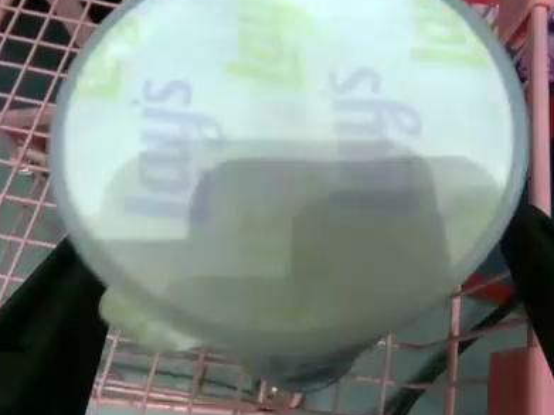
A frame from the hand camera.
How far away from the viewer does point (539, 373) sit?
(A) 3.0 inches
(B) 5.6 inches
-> B
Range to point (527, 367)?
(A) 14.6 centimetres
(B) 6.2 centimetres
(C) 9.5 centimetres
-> A
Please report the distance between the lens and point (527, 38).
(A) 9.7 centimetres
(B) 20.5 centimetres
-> B
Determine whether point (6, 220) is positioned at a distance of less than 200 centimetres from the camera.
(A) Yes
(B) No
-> A
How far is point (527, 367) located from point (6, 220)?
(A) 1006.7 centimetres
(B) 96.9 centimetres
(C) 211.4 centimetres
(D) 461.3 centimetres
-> B
